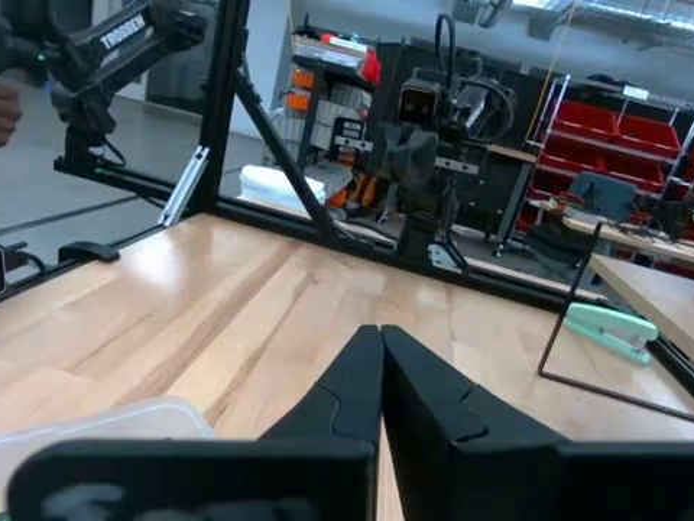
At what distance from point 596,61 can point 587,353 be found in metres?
4.29

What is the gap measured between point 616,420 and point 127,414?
45.1 cm

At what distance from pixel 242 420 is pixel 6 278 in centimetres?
28.4

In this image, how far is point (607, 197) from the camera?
3.15m

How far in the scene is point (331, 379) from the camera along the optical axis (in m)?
0.08

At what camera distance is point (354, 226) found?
83.4 cm

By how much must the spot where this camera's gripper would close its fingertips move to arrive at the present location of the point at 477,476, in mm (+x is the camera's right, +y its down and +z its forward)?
(7, 5, -58)

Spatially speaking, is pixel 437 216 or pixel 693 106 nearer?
pixel 437 216

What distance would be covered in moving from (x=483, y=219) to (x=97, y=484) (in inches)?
152.61

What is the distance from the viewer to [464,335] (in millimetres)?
574

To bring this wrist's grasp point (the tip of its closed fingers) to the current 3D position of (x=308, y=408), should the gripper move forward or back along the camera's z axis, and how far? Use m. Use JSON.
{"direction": "back", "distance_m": 0.043}

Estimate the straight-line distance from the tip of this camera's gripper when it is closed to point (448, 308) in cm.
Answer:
55.2

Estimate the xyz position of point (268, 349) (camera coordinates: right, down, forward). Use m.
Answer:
(-0.074, 0.083, 0.435)

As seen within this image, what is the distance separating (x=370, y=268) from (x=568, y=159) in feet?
11.45

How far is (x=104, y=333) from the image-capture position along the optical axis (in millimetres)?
394

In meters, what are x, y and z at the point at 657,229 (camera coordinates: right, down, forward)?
(1.748, -0.176, 2.680)

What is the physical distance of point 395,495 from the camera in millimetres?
309

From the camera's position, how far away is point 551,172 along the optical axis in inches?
144.93

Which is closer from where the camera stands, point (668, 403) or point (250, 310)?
point (250, 310)

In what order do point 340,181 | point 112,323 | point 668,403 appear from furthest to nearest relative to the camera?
point 340,181, point 668,403, point 112,323

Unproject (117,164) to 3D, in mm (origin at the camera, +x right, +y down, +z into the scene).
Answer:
(-415, -174, 827)

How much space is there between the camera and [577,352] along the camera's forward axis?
1.989ft

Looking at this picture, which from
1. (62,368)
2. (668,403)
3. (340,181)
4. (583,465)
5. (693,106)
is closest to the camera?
(583,465)

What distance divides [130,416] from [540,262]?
3.48m

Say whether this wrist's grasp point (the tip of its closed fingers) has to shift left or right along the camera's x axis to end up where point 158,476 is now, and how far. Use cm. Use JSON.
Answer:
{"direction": "left", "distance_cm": 2.1}

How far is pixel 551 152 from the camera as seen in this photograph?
12.053ft

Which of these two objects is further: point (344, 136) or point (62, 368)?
point (344, 136)
